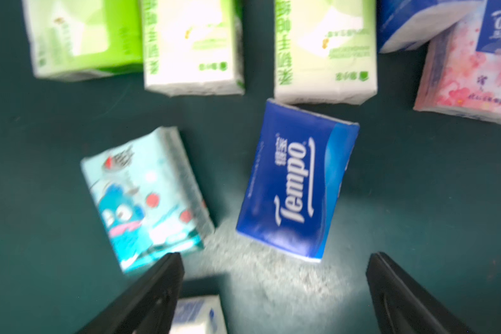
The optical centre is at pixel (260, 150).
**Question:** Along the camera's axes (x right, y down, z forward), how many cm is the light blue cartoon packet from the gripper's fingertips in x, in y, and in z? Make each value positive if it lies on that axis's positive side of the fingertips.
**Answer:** [-7.5, -2.5, 3.0]

